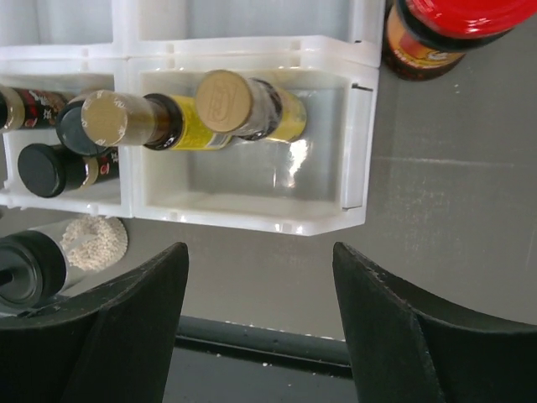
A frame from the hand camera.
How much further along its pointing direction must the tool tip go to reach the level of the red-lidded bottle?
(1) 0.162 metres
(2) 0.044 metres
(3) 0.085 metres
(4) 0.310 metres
3
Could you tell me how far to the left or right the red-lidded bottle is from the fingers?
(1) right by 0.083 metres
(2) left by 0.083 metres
1
